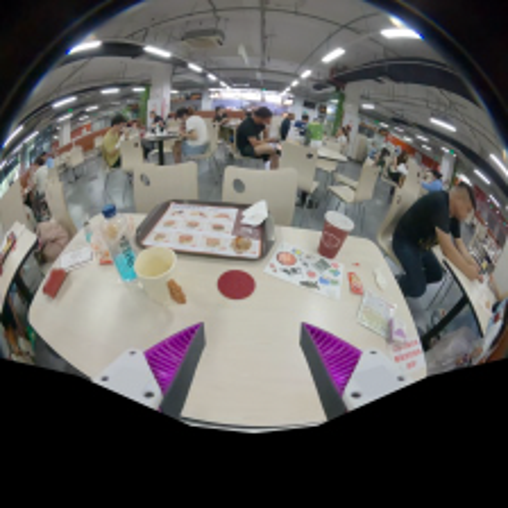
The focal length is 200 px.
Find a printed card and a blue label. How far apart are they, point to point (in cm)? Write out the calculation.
Printed card: at (302, 268), depth ≈ 53.5 cm
Blue label: at (123, 248), depth ≈ 35.8 cm
Gap across the image ≈ 41.7 cm
Depth gap = 53.5 - 35.8 = 17.7 cm
Straight-line distance = √(gap across the image² + depth gap²) = √(41.7² + 17.7²) = 45.3 cm
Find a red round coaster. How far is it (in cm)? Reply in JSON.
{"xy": [236, 284], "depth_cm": 47.0}
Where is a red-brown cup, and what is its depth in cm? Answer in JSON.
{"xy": [336, 232], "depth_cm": 51.0}
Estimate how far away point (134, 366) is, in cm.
7.2
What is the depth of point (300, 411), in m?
0.26
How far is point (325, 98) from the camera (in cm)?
520.5
